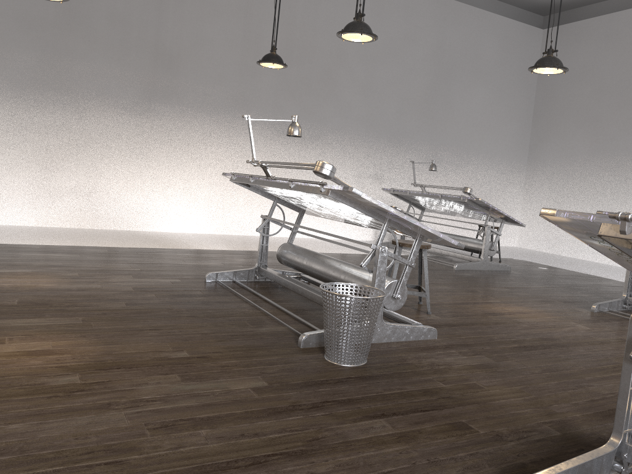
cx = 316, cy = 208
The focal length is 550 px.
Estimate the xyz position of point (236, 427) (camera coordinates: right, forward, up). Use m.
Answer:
(-0.29, 2.00, -0.80)

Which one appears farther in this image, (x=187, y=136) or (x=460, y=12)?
(x=460, y=12)

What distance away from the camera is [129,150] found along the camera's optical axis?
730cm

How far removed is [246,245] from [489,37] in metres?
6.31

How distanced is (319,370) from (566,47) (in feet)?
32.2

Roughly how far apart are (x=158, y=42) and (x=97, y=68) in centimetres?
88

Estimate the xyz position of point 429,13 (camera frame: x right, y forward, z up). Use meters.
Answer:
(1.97, 9.47, 3.38)

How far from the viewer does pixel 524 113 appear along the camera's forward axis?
10.8 meters

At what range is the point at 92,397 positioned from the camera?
2128 mm

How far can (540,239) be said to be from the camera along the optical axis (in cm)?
1060

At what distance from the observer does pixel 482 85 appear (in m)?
10.2

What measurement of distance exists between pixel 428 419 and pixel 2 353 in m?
1.91

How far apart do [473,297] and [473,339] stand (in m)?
1.54

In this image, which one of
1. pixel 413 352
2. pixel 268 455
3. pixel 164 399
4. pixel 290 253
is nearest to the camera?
pixel 268 455

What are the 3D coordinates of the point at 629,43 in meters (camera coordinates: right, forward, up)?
(5.33, 9.28, 2.80)

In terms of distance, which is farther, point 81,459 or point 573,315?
point 573,315

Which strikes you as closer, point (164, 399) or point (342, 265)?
point (164, 399)

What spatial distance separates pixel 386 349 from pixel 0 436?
6.54 feet

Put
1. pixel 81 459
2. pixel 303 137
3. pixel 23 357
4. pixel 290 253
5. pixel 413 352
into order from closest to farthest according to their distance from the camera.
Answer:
pixel 81 459 → pixel 23 357 → pixel 413 352 → pixel 290 253 → pixel 303 137

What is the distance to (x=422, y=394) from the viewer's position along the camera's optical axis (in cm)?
250

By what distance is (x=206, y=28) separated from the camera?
7.64 metres

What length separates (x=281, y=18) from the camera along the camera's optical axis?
8.16m

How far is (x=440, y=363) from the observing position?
298 cm
